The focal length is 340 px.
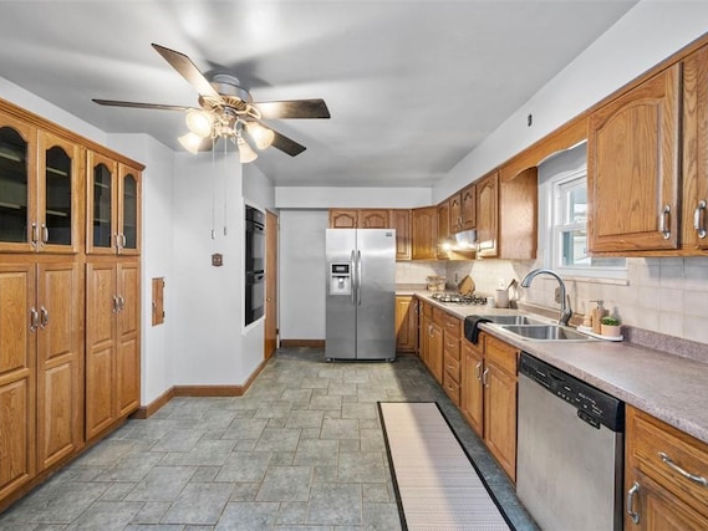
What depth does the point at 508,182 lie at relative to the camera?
285 cm

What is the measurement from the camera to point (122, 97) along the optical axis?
2.30 m

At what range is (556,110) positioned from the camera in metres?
2.10

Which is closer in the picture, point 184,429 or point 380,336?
point 184,429

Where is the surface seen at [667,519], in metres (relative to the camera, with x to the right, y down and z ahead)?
(0.92, 0.74, 1.03)

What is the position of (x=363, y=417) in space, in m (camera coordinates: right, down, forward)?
(0.08, 1.31, 2.98)

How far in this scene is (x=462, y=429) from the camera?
2784mm

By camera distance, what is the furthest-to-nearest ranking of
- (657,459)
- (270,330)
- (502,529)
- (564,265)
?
1. (270,330)
2. (564,265)
3. (502,529)
4. (657,459)

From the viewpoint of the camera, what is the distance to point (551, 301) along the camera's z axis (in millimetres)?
2651

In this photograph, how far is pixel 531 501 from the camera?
176 centimetres

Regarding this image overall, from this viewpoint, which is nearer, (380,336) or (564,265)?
(564,265)

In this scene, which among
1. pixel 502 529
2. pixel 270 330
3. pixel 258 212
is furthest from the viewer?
pixel 270 330

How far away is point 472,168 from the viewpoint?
354 centimetres

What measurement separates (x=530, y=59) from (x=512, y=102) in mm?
546

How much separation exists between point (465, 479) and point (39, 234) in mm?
2906

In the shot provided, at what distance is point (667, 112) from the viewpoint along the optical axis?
133 centimetres

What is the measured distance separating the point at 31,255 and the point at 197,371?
1.89 metres

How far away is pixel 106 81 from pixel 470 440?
347 centimetres

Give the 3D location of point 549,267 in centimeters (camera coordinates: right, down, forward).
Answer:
(154, 2, 275)

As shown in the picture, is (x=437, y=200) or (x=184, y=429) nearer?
(x=184, y=429)

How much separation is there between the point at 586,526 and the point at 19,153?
3.21 meters

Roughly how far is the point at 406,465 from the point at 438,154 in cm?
289

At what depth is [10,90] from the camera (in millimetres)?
2115
